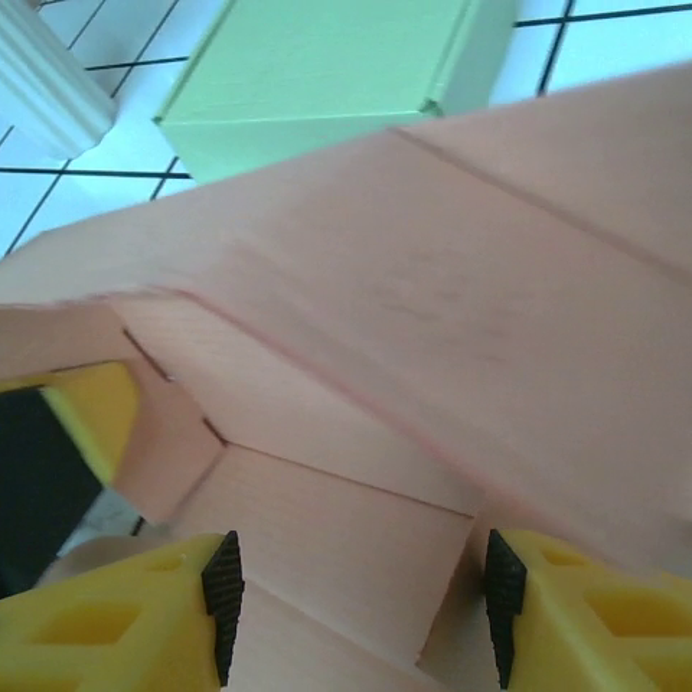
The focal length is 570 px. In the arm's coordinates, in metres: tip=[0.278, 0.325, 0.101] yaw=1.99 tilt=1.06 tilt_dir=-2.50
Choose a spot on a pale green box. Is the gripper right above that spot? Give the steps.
Pale green box: at (287, 78)
Spot straight below the gripper: (469, 615)
Error right in the picture ≈ -0.047 m
Error up in the picture ≈ 0.219 m
Picture right, in the arm's axes = (cos(yaw), sin(yaw)) = (cos(1.99), sin(1.99)) = (-0.407, 0.913)
Picture up, in the arm's axes = (-sin(yaw), cos(yaw)) = (-0.913, -0.407)
Move = error right × picture right + error up × picture up = -0.047 × (-0.407, 0.913) + 0.219 × (-0.913, -0.407) = (-0.181, -0.132) m
New position = tip + move = (0.278, 0.325) + (-0.181, -0.132) = (0.097, 0.193) m
Distance to move = √((-0.181)² + (-0.132)²) = 0.224 m
Lined up (within 0.02 m)? 0.224 ≥ 0.02, so no
